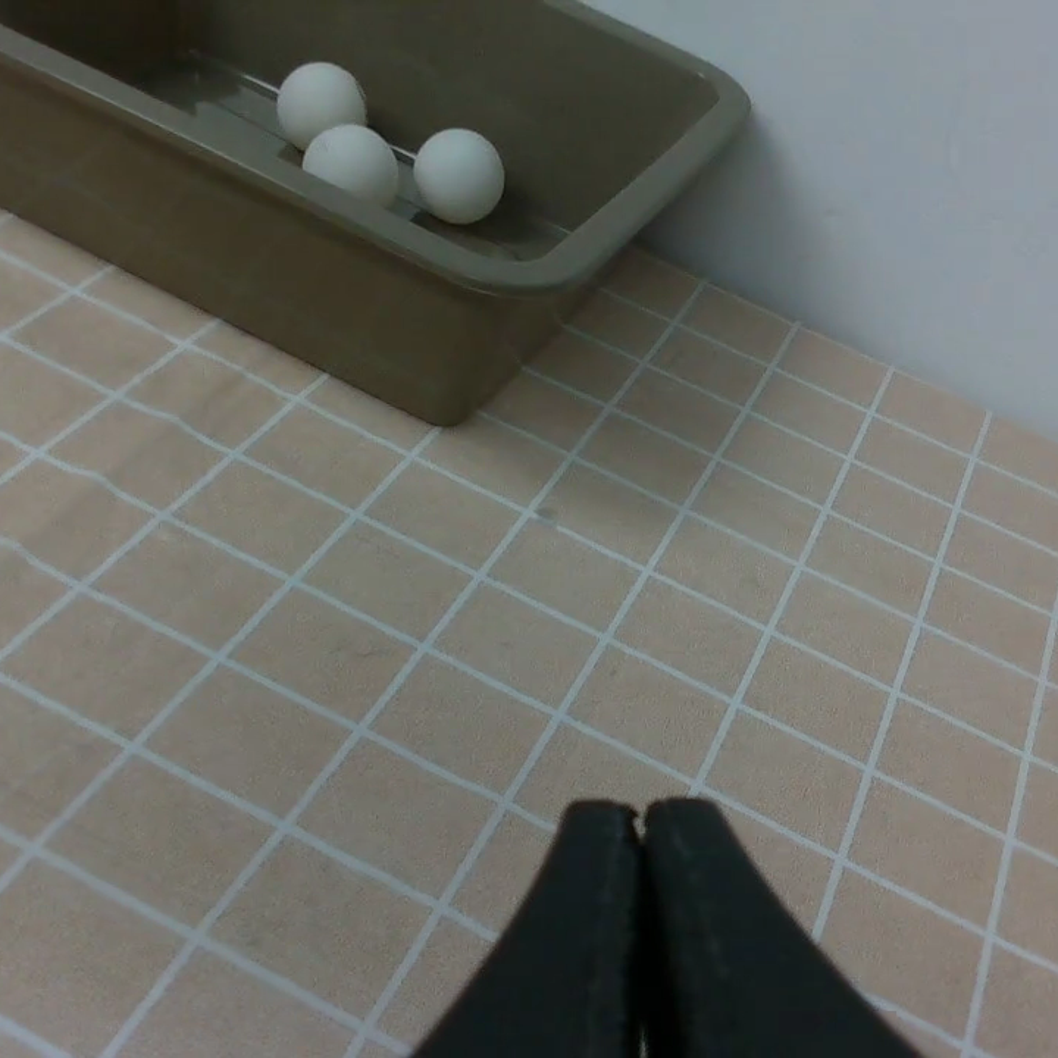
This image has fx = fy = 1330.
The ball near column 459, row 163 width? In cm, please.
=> 3.8
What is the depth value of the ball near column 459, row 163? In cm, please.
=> 57.0
